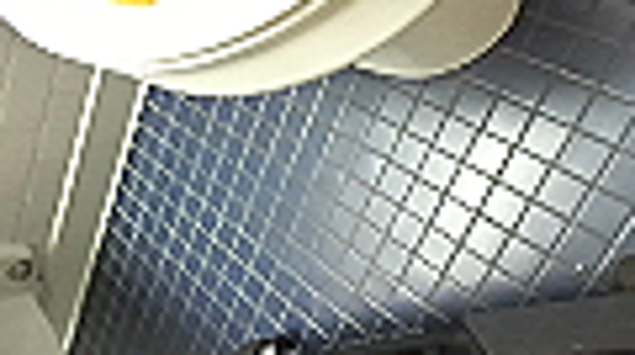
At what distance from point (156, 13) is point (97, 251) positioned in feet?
3.357

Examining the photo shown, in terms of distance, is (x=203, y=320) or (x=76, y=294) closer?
(x=203, y=320)

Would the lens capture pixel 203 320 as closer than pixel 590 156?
No

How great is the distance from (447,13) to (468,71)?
153mm

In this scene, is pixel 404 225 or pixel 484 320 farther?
pixel 404 225

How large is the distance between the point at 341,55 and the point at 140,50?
124 mm

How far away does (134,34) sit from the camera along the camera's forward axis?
29.3 cm

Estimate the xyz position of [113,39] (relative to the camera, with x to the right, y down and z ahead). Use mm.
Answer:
(-129, -87, 301)

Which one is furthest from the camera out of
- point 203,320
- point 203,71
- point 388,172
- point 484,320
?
point 203,320

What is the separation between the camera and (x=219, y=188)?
0.919 metres

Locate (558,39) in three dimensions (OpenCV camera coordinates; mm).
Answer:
(302, -173, 558)

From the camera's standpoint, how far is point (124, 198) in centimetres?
109.8

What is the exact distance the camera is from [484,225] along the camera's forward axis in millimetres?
626

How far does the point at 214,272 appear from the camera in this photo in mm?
938

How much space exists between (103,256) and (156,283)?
203 mm

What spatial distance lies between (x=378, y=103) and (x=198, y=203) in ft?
1.467

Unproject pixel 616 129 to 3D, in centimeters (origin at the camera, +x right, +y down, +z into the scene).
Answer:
(35.7, -5.7, 52.8)

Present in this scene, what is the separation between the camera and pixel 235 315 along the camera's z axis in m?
0.909

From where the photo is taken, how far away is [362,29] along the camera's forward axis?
273 mm

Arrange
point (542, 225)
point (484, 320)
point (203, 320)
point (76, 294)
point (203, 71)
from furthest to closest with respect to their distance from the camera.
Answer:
point (76, 294)
point (203, 320)
point (542, 225)
point (484, 320)
point (203, 71)

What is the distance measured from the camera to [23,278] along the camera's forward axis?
1.016 metres

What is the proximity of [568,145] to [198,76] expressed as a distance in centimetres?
46.5

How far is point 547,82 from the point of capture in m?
0.568
